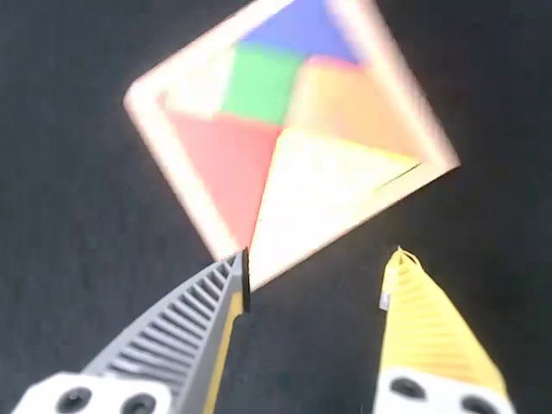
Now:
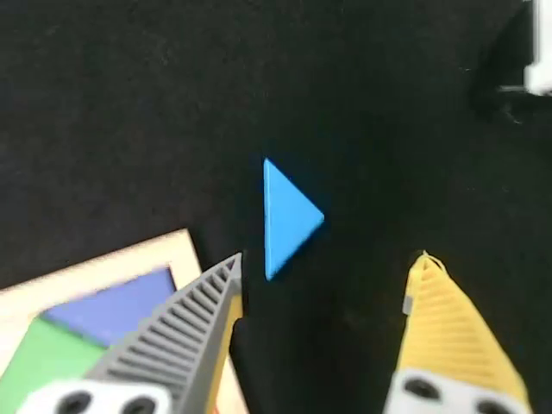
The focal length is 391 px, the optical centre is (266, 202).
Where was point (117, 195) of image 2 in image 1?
out of view
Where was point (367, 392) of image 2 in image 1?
[501, 58]
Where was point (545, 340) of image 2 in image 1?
out of view
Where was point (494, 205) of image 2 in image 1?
out of view
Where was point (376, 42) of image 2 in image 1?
out of view
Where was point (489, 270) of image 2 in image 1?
out of view
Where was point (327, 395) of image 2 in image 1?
[464, 69]
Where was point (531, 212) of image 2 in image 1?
out of view
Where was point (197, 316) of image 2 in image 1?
on the gripper
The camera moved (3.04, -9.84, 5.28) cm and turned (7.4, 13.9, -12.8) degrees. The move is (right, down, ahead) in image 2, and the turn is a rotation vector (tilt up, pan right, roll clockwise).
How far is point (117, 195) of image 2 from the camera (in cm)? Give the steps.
Match in image 1: out of view, so can't triangulate
Estimated depth ≈ 15.5 cm
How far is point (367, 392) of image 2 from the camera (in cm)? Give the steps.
Match in image 1: (501, 58)
Lens distortion: small
With the camera's turn undone = (501, 58) rotated by (-7.4, -13.9, 12.8) degrees = (399, 163)
Parallax in y = 163 - 392 = -229 px
Pixels from centre = 163 - 202 = -39 px
Depth = (focal length · move down - pixels from centre · move ahead) / parallax = (391 · (-9.84) - (-39) · 5.28) / (-229) = (-3847.44 - (-205.92)) / (-229) = -3641.52 / (-229) = 15.9 cm
